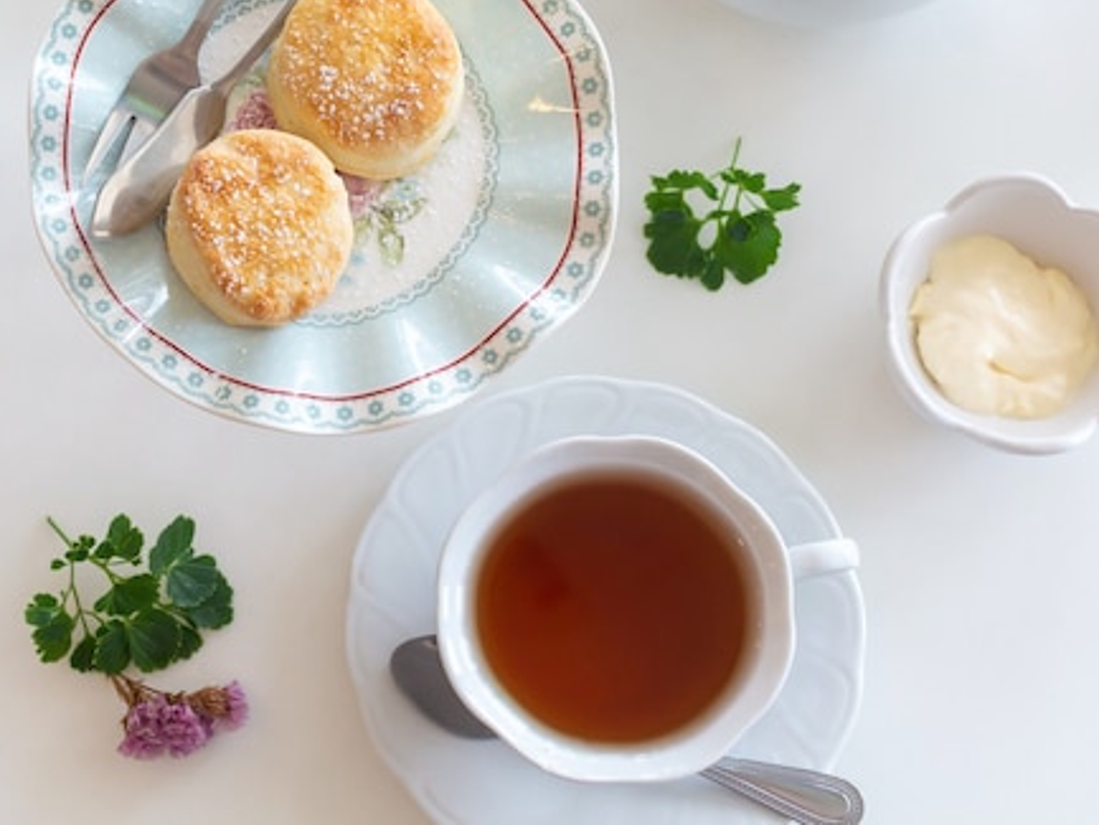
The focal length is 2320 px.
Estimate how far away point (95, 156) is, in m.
0.72
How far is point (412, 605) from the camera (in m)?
0.72
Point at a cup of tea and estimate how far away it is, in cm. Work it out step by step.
Pixel: (623, 610)
Edges: (440, 610), (856, 559)
Size in the image = √((856 - 440)² + (610 - 559)²) = 419 px
Actual size ≈ 12.6 cm
Distance = focal length · actual size / size in the image = 2320 · 12.6 / 419 = 69.8 cm
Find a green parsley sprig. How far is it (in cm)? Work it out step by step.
Pixel: (130, 600)
Edges: (31, 625), (222, 577)
Size in the image = √((222 - 31)² + (625 - 577)²) = 197 px
Actual size ≈ 6.1 cm
Distance = focal length · actual size / size in the image = 2320 · 6.1 / 197 = 71.8 cm
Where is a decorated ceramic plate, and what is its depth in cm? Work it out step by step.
Pixel: (412, 232)
Edges: (31, 115), (615, 211)
Size in the image = √((615 - 31)² + (211 - 115)²) = 592 px
Actual size ≈ 18.4 cm
Distance = focal length · actual size / size in the image = 2320 · 18.4 / 592 = 72.1 cm
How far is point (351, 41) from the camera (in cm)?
71.0
